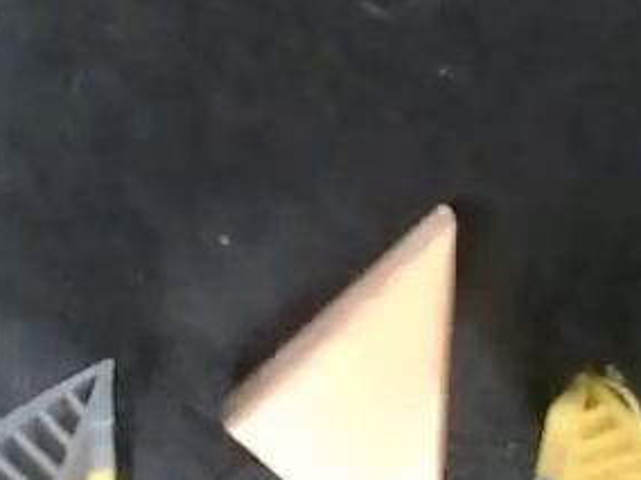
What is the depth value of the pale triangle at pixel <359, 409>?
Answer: I'd estimate 12.3 centimetres.
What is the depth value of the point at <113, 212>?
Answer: I'd estimate 12.2 centimetres.
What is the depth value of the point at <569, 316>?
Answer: I'd estimate 12.7 centimetres.
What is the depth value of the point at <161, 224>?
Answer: I'd estimate 12.3 centimetres.
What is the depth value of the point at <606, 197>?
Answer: I'd estimate 12.2 centimetres.
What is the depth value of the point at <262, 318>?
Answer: I'd estimate 12.6 centimetres.
